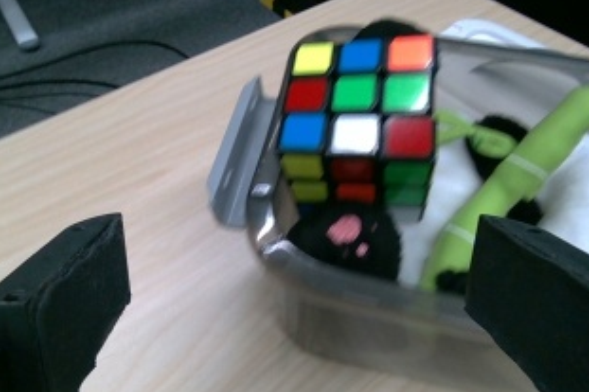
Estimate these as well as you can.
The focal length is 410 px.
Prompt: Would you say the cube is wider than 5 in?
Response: no

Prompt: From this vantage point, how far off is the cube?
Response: 5.9 in

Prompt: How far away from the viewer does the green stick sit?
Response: 6.8 in

